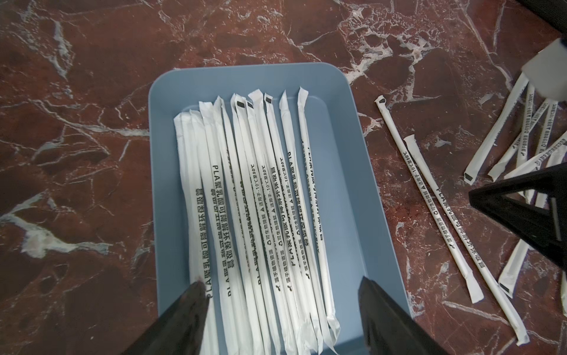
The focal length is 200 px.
What distance along the pointing axis separates the jaws from the tray at x=255, y=199?
99 millimetres in the pointing direction.
Could you work out how far sideways the hand needs to shift to line up with the tray at x=255, y=199?
Roughly 27 millimetres to the left for the tray at x=255, y=199.
